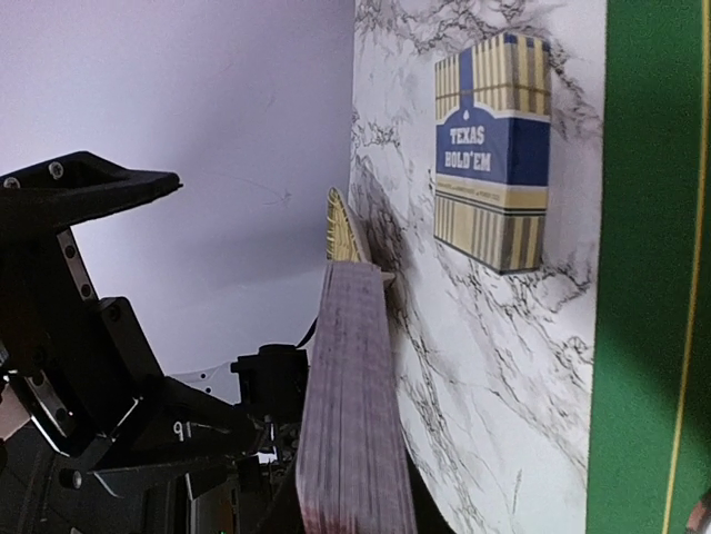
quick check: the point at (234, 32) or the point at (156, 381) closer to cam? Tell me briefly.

the point at (156, 381)

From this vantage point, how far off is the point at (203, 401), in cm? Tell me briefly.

About 15.7cm.

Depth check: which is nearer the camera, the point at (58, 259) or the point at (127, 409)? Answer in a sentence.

The point at (58, 259) is closest.

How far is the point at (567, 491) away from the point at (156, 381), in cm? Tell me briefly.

approx 19.6cm

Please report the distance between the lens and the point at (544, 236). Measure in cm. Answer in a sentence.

It's about 13.4cm away.

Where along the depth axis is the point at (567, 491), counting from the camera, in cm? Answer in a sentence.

Its depth is about 11.5cm.

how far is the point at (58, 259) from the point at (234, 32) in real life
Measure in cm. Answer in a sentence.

I get 39.4cm.

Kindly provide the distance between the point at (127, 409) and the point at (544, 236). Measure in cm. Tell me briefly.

About 20.3cm apart.

